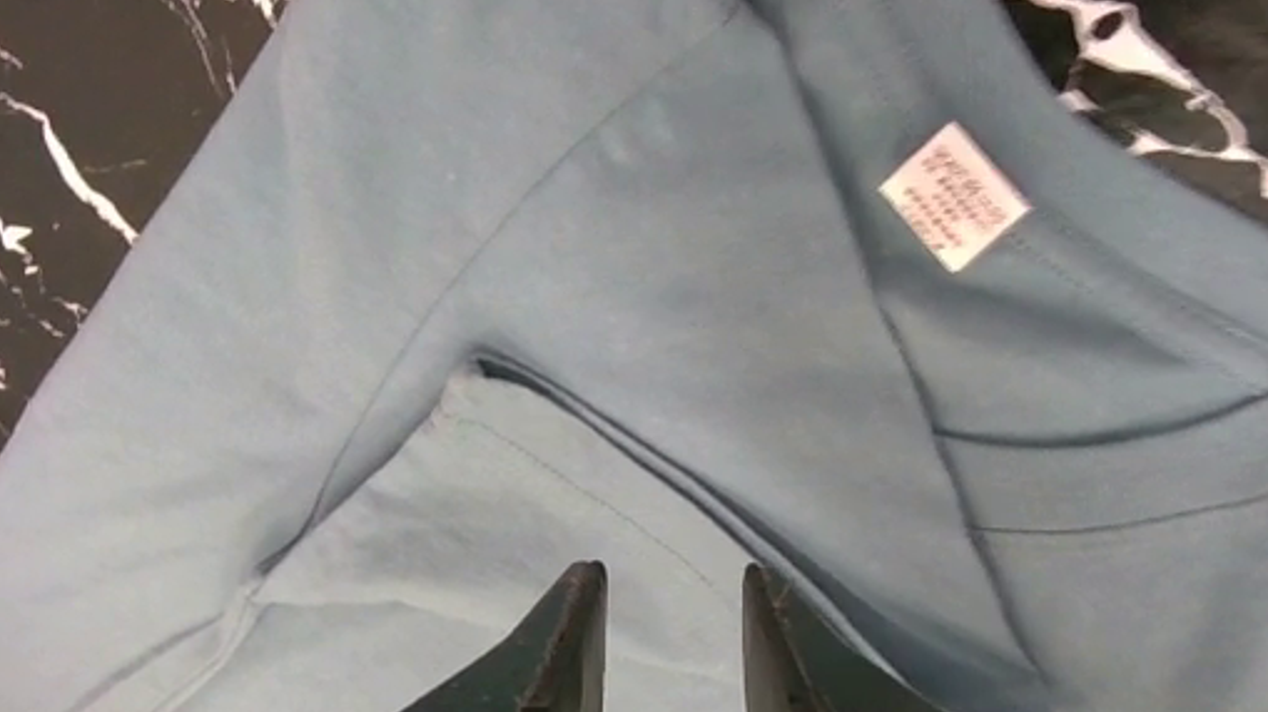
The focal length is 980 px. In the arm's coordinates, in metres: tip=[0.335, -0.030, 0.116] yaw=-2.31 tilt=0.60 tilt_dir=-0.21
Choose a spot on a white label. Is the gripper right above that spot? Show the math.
White label: pixel (952, 195)
Where the gripper would land: (812, 396)
Offset right in the image ≈ 0.030 m
Offset up in the image ≈ 0.050 m
Image right, in the arm's axes = (cos(yaw), sin(yaw)) = (cos(-2.31), sin(-2.31)) = (-0.674, -0.739)
Image up, in the arm's axes = (-sin(yaw), cos(yaw)) = (0.739, -0.674)
Move = offset right · image right + offset up · image up = 0.030 · (-0.674, -0.739) + 0.050 · (0.739, -0.674) = (0.017, -0.056) m
Goal = tip + move = (0.335, -0.030) + (0.017, -0.056) = (0.352, -0.086) m
Distance to move = √(0.017² + (-0.056)²) = 0.059 m
Lined up (within 0.02 m)? 0.059 ≥ 0.02, so no
